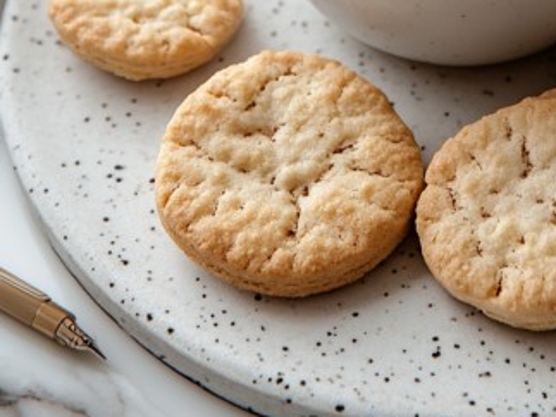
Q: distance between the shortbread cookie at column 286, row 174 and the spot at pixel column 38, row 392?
Around 6.2 centimetres

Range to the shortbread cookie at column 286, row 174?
Around 43.9 centimetres

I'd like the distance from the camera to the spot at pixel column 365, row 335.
Around 42.4 centimetres

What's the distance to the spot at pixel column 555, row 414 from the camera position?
Around 41.0 centimetres

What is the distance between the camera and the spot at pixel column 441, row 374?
Around 41.8 centimetres

